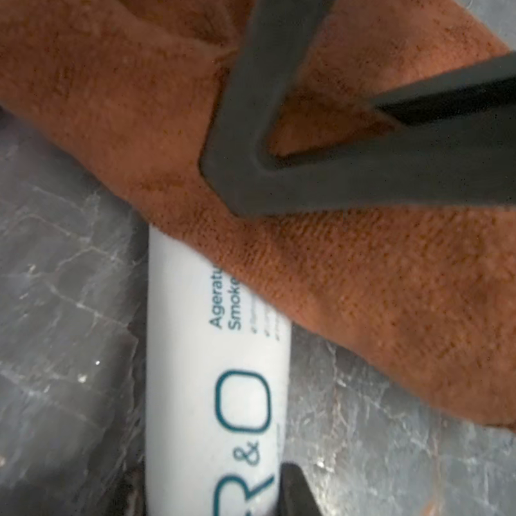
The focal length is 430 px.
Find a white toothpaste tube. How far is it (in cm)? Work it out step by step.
Location: (219, 336)
Edge pixels: (145, 440), (283, 443)
Size in the image = √((283 - 145)² + (443 - 440)²) = 138 px
Physical size ≈ 2.9 cm
Distance = focal length × physical size / size in the image = 430 × 2.9 / 138 = 9.0 cm
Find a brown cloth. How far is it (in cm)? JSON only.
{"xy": [493, 314], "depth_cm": 8.4}
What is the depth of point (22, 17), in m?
0.08
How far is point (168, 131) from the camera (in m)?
0.09
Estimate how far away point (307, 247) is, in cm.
9.2
